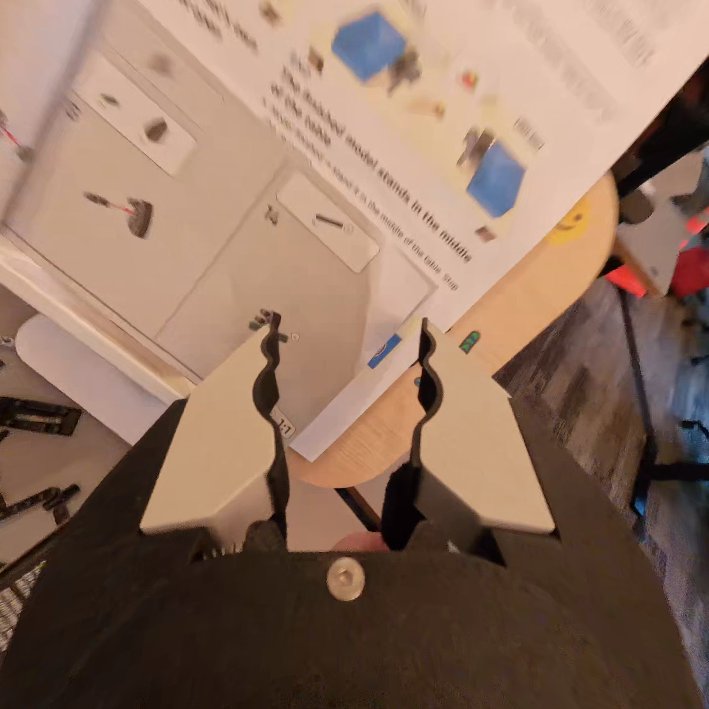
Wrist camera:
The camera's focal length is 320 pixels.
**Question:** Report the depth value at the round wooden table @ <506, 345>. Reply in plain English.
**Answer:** The round wooden table @ <506, 345> is at a depth of 6.9 in.

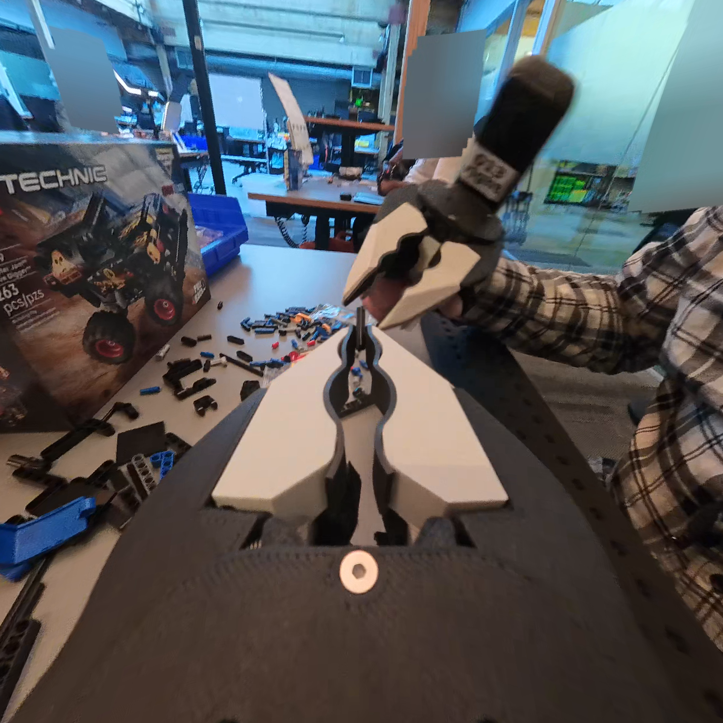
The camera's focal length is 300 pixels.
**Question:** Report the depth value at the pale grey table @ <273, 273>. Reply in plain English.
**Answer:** The pale grey table @ <273, 273> is at a depth of 21.9 in.

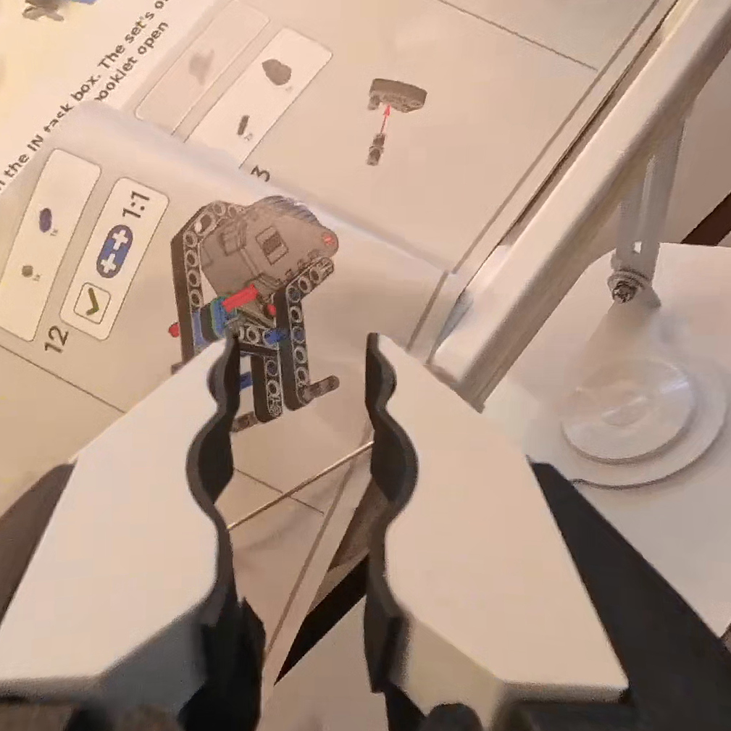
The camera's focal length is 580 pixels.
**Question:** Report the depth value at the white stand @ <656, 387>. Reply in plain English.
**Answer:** The white stand @ <656, 387> is at a depth of 12.3 in.

